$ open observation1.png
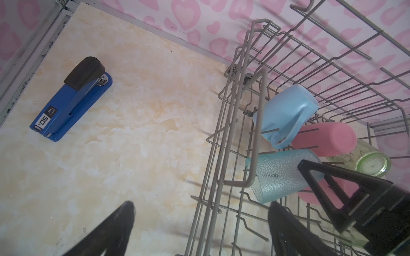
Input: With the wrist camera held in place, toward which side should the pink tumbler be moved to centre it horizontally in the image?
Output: left
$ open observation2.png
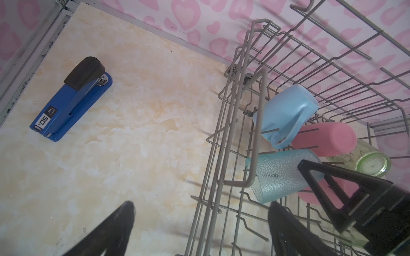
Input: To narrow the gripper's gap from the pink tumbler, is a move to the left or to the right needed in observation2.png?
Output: right
